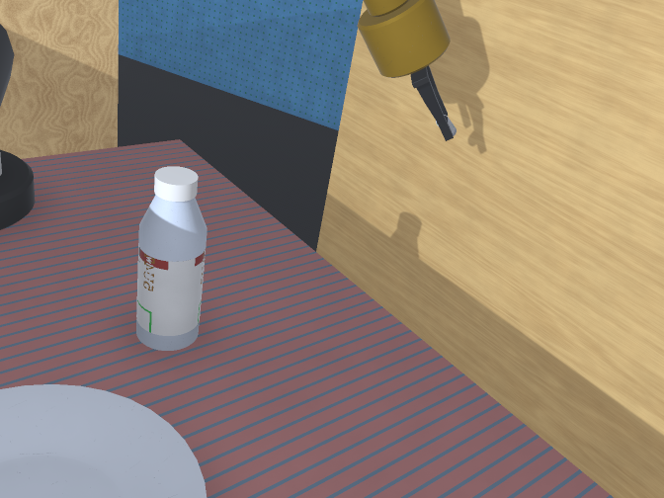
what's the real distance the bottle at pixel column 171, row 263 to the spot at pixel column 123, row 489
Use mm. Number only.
157

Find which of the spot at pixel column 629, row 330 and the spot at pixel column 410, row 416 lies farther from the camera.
spot at pixel column 629, row 330

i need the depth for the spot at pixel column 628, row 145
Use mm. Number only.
712

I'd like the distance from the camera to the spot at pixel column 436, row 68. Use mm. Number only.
891

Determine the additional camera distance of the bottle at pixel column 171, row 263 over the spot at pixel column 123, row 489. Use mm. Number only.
77

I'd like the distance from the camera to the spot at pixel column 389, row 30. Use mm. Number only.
657

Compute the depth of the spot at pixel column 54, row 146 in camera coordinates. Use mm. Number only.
1009

